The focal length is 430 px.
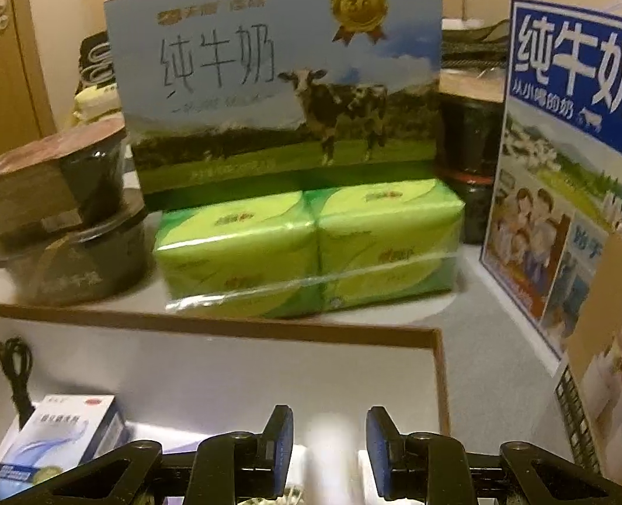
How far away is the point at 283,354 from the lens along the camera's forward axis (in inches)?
8.90

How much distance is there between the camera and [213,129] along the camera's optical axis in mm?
354

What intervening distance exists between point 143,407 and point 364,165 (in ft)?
0.900

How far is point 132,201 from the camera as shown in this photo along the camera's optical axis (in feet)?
1.484

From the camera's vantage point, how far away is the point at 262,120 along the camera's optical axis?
35.6 centimetres

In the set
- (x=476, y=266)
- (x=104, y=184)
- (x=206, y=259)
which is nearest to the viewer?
(x=206, y=259)

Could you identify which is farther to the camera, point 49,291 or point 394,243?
point 49,291

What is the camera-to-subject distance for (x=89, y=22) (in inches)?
47.00

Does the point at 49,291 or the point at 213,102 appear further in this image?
the point at 49,291

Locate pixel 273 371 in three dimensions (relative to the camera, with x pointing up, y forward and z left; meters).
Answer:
(-0.065, 0.235, 0.021)

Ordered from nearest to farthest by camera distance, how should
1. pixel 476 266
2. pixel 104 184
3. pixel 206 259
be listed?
1. pixel 206 259
2. pixel 104 184
3. pixel 476 266

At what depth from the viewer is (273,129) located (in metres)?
0.362

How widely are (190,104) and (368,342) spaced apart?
0.809ft

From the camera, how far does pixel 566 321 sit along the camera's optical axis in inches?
12.32

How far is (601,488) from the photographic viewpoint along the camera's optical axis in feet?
0.189

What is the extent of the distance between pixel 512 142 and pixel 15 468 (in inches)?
18.02

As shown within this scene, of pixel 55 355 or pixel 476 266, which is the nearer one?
pixel 55 355

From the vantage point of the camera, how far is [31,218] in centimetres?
38.3

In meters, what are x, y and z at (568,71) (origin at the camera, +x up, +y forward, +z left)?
(0.141, 0.262, -0.185)

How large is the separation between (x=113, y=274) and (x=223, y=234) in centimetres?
17.2

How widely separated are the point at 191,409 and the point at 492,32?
50.79 inches

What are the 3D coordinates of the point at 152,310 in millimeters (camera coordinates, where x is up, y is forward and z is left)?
(-56, 424, 163)

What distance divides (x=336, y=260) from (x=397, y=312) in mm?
80
